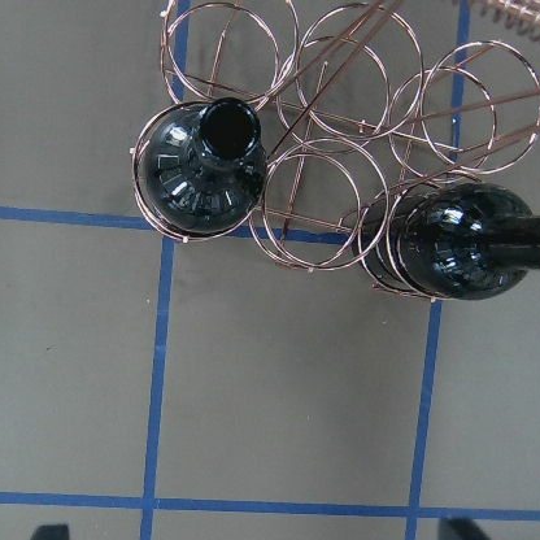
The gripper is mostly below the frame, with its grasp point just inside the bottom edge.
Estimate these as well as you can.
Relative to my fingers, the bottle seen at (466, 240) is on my right.
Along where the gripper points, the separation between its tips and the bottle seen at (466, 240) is 7.5 in.
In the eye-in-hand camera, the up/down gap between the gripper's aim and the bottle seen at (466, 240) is 3.2 in up.
